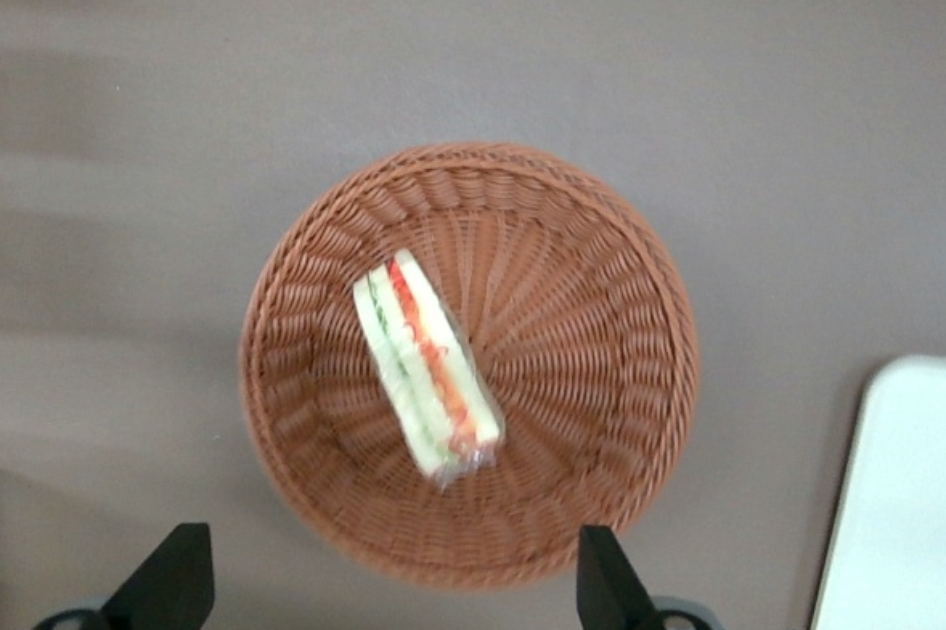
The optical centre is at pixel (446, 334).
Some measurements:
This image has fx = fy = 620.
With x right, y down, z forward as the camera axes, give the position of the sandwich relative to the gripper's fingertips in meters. 0.001, -0.034, 0.192
